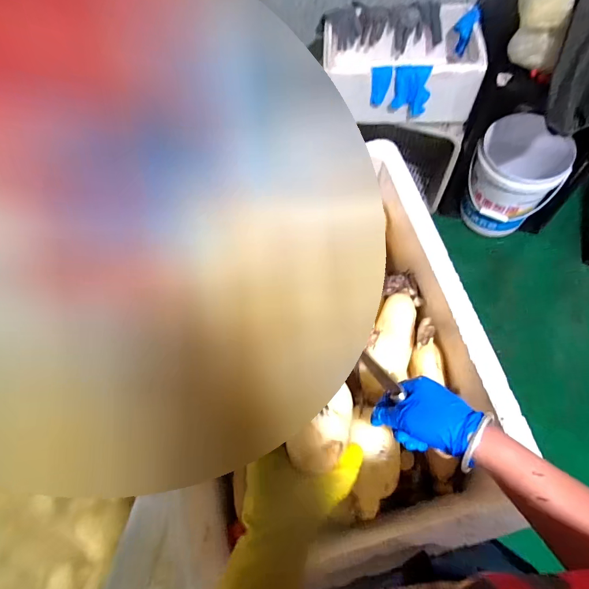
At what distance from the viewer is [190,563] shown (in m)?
0.423

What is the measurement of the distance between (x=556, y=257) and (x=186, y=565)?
4.990 ft

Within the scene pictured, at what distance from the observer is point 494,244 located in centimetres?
150.7

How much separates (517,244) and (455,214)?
0.861 ft

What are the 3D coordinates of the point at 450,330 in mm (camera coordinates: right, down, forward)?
(222, 53, 530)

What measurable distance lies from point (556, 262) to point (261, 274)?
4.057 feet

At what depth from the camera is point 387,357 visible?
56.3cm

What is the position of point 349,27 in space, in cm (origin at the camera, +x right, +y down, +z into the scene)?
(17.2, -80.5, 122.2)

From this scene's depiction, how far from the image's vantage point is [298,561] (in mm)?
289

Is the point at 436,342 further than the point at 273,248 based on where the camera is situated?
No

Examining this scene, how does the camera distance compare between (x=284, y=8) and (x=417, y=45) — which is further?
(x=284, y=8)

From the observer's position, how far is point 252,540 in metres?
0.295

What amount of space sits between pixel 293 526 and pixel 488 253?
4.904 ft

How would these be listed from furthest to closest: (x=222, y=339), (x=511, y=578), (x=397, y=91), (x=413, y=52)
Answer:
(x=413, y=52) → (x=397, y=91) → (x=222, y=339) → (x=511, y=578)

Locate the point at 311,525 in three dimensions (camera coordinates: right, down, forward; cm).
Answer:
(1.4, 18.7, 29.4)

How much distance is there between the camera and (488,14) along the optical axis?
108.1 cm

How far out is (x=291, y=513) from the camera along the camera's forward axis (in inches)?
11.66

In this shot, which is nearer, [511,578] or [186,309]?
[511,578]

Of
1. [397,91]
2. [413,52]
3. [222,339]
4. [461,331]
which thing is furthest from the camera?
[413,52]

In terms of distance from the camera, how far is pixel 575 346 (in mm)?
1315

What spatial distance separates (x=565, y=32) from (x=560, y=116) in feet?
0.588

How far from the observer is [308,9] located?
133.9 cm

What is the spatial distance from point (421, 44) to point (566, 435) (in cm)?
140.8
